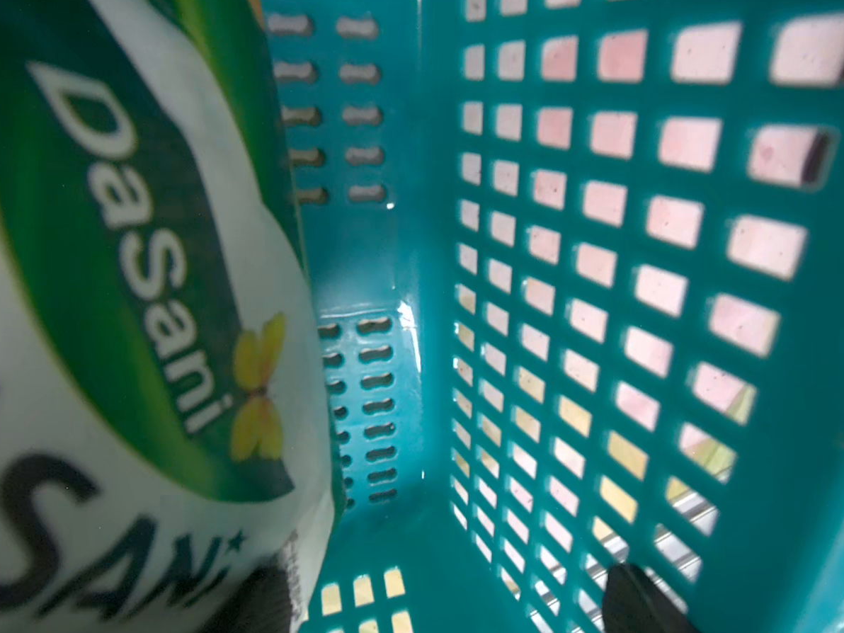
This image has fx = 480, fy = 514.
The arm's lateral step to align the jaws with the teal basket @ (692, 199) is 4.8 centimeters right.
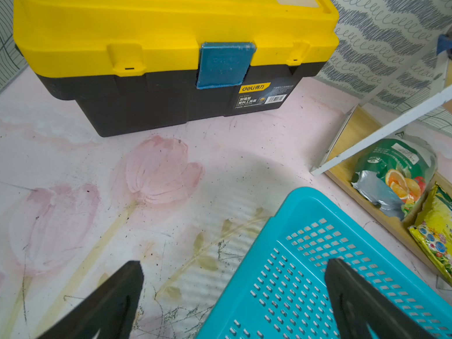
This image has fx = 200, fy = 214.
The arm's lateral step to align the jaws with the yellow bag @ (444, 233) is 34.0 centimeters right.
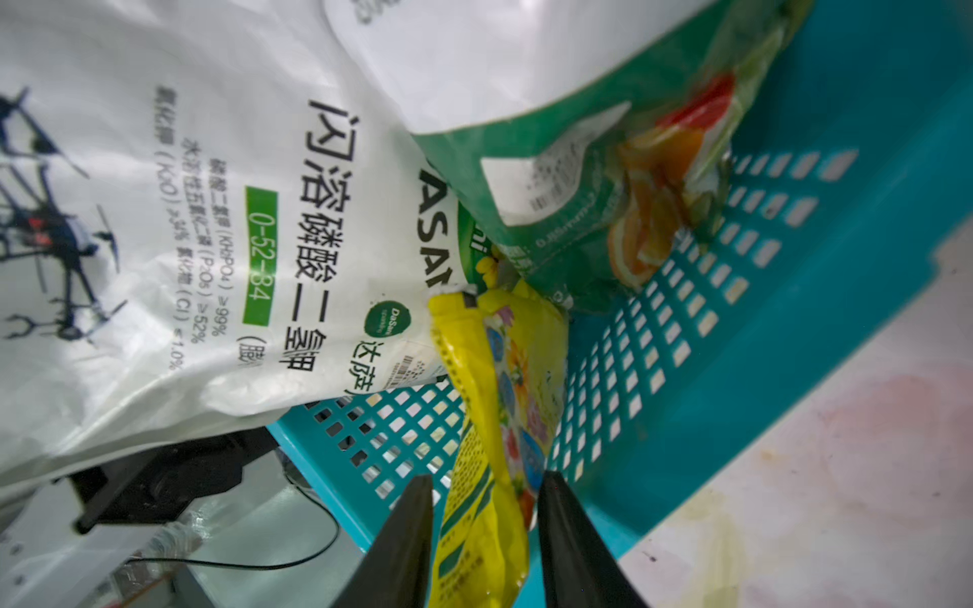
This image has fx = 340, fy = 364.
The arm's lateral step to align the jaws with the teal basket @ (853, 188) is 6.9 centimeters right.
